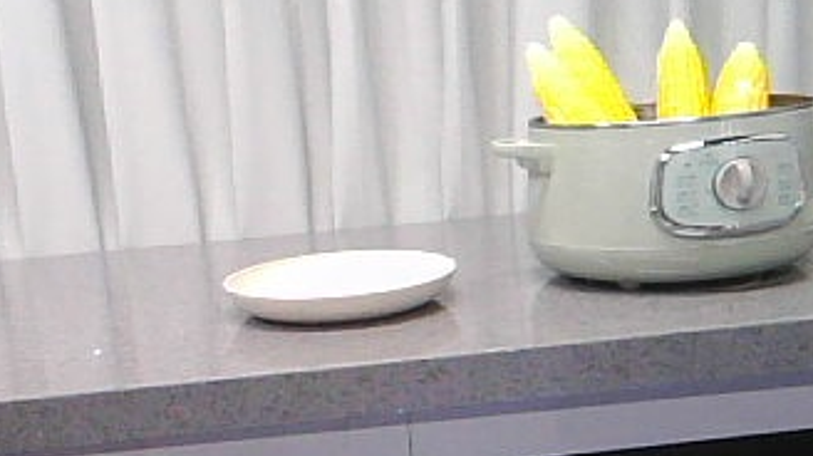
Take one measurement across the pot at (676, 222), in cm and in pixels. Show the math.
Real size ≈ 12.3 cm
Edges: (668, 121), (681, 281)
Size in the image = √((681 - 668)² + (281 - 121)²) = 161 px
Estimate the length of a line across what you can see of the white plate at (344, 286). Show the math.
Real size ≈ 18.8 cm
Edges: (224, 286), (442, 286)
Size in the image = 442 - 224 = 218 px
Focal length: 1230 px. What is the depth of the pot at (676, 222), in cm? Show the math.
Distance from the camera = focal length · real size / size in the image = 1230 · 12.3 / 161 = 94.0 cm
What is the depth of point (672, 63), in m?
1.097
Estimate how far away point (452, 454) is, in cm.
87.8
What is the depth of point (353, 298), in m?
0.937
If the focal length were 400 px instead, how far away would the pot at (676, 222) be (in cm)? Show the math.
Distance from the camera = focal length · real size / size in the image = 400 · 12.3 / 161 = 30.6 cm
